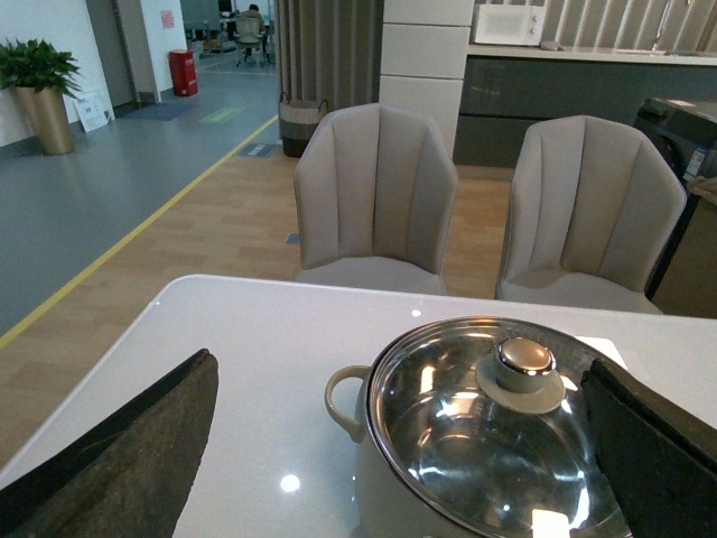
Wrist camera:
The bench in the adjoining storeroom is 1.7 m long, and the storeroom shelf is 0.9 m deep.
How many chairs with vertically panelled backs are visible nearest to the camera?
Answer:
Two chairs
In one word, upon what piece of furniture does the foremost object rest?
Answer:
Table
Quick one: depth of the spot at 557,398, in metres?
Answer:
0.33 m
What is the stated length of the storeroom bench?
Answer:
1.7 m
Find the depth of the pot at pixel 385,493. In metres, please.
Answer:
0.34 m
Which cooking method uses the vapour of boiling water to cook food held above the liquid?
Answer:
Steaming
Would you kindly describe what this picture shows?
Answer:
A light-coloured cooking pot with a shiny domed lid stands on a glossy white table, with upholstered chairs, kitchen cabinets and an office-like corridor beyond it.
